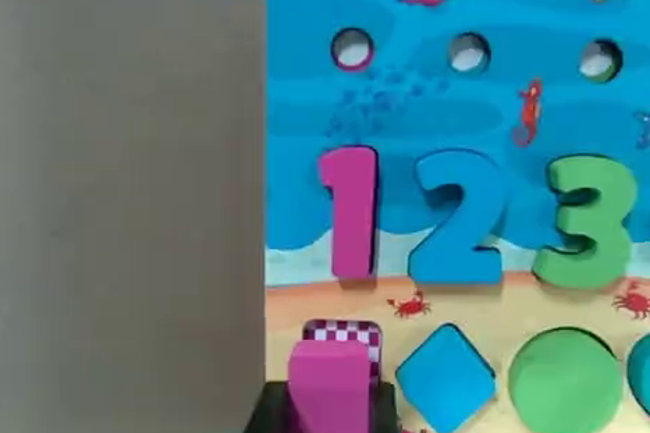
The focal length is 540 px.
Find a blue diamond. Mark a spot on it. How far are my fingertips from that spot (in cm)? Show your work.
Where the fingertips would meet: at (331, 411), depth ≈ 15.6 cm
Blue diamond: at (443, 378), depth ≈ 16.1 cm
Forward = object depth − fingertip depth = 16.1 − 15.6 = 0.5 cm
Right of the fingertips ≈ 3.3 cm
Down from the fingertips ≈ -0.8 cm
Distance = √(forward² + right² + down²) = √(0.5² + 3.3² + (-0.8)²) = 3.4 cm
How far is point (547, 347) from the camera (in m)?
0.161
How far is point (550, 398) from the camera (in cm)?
16.2
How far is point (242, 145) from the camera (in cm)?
15.9
